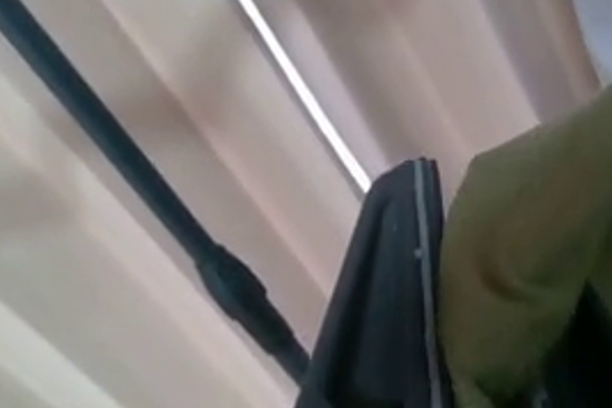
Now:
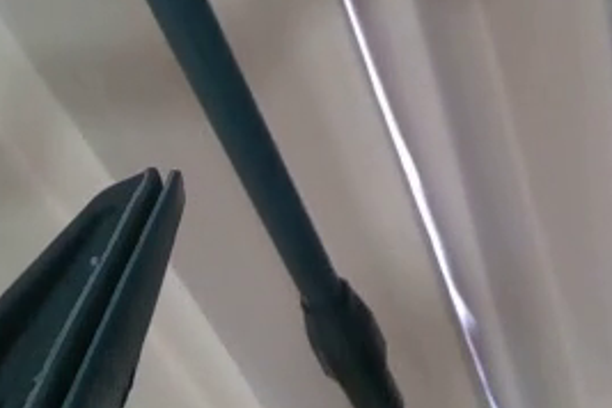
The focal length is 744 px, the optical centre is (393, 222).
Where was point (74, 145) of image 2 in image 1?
[86, 174]
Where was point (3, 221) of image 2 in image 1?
[45, 235]
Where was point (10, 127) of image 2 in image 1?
[38, 166]
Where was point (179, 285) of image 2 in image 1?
[185, 275]
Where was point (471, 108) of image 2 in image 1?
[391, 114]
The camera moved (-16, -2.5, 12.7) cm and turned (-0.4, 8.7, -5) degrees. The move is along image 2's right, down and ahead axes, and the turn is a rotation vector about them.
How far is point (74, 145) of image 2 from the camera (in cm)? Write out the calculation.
Match in image 1: (86, 174)
Lens distortion: small
With the camera's turn undone = (86, 174) rotated by (0.4, -8.7, 5) degrees = (-50, 131)
Shift in x = -50 - 74 = -124 px
Pixels from centre = -50 - 393 = -443 px
Depth = (focal length × move right - pixels from centre × move ahead) / shift = (744 × (-16) - (-443) × 12.7) / (-124) = (-11904 - (-5626.1)) / (-124) = -6277.9 / (-124) = 50.6 cm
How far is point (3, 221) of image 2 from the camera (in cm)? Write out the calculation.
Match in image 1: (45, 235)
Lens distortion: small
With the camera's turn undone = (45, 235) rotated by (0.4, -8.7, 5) degrees = (-104, 192)
Shift in x = -104 - 3 = -107 px
Pixels from centre = -104 - 393 = -497 px
Depth = (focal length × move right - pixels from centre × move ahead) / shift = (744 × (-16) - (-497) × 12.7) / (-107) = (-11904 - (-6311.9)) / (-107) = -5592.1 / (-107) = 52.3 cm
